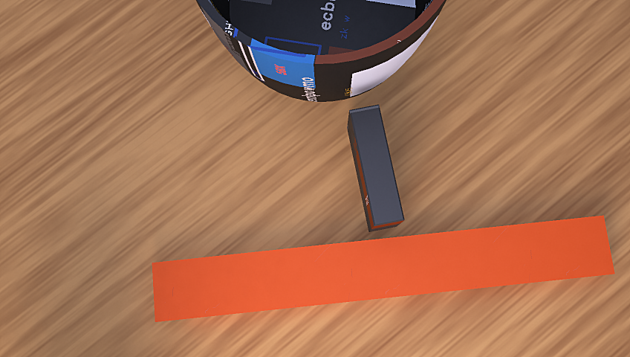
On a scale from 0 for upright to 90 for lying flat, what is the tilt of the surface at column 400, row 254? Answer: Approx. 90 degrees
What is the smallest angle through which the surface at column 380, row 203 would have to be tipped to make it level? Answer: Approx. 0 degrees
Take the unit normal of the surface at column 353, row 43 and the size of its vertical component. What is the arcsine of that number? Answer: Approx. 90 degrees
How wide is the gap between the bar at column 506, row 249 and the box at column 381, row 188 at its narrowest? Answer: Approx. 5 mm
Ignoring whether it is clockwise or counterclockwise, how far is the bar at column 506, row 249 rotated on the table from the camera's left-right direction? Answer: Approx. 6 degrees
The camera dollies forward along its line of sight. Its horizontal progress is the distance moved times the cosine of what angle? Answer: Approx. 80 degrees
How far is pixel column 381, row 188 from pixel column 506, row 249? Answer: Approx. 88 mm
